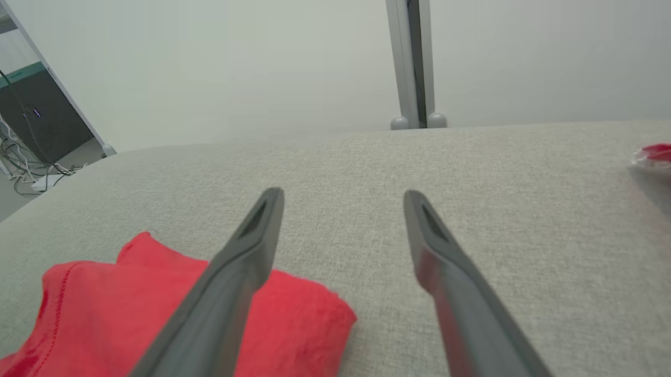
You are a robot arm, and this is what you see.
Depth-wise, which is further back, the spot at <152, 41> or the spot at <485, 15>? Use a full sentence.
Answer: For the spot at <152, 41> versus the spot at <485, 15>, the deeper object is the spot at <152, 41>.
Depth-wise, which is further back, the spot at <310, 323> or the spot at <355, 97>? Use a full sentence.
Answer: For the spot at <310, 323> versus the spot at <355, 97>, the deeper object is the spot at <355, 97>.
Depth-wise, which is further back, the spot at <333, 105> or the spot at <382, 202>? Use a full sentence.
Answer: For the spot at <333, 105> versus the spot at <382, 202>, the deeper object is the spot at <333, 105>.
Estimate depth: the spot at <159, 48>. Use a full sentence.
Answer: In this image, the depth of the spot at <159, 48> is roughly 73.0 cm.
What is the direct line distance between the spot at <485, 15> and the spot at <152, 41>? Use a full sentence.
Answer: In the real scene, the spot at <485, 15> and the spot at <152, 41> are separated by 72.5 cm, point to point.
